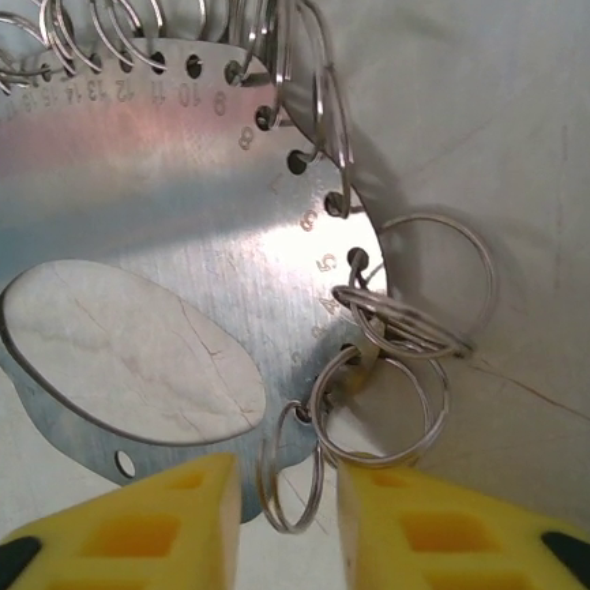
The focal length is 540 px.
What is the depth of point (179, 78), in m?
0.11
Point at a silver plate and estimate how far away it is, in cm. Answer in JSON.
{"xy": [141, 172], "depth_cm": 12.1}
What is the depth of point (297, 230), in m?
0.10
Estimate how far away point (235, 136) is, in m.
0.10
